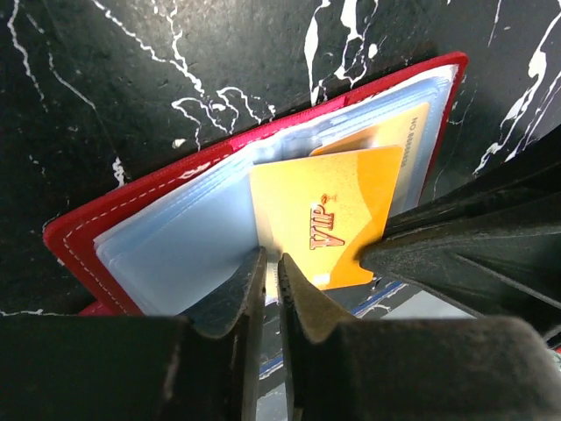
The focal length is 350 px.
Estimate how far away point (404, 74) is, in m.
0.12
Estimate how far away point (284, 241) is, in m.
0.14
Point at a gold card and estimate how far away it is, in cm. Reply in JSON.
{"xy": [322, 206], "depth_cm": 13.2}
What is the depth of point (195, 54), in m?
0.09
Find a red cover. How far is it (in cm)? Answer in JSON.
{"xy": [68, 236], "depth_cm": 9.4}
